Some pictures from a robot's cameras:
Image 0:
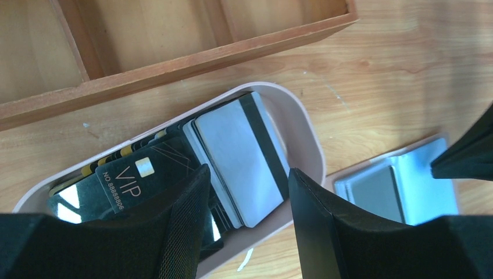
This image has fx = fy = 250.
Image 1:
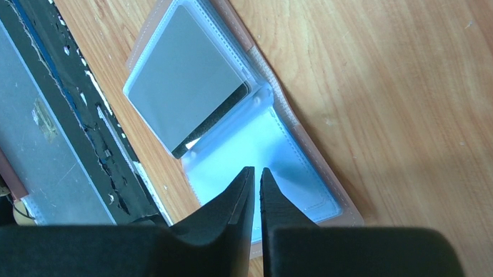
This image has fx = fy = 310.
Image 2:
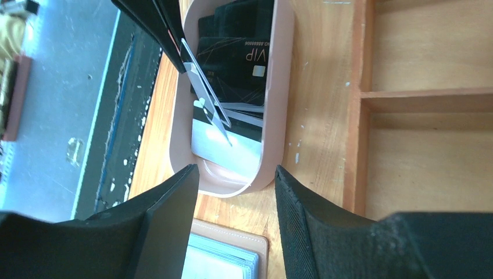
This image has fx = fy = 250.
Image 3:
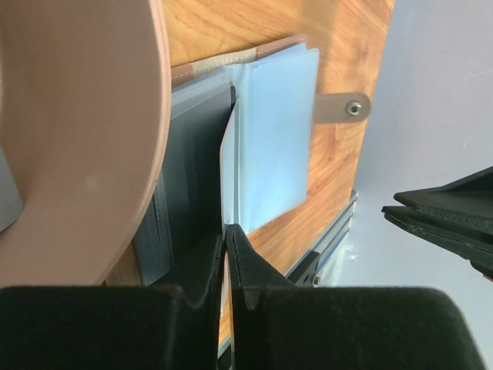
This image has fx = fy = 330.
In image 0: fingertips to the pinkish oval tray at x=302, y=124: 5.8 centimeters
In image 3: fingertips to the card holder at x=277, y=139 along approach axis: 6.8 centimeters
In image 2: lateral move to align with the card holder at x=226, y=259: left: 0.9 centimeters
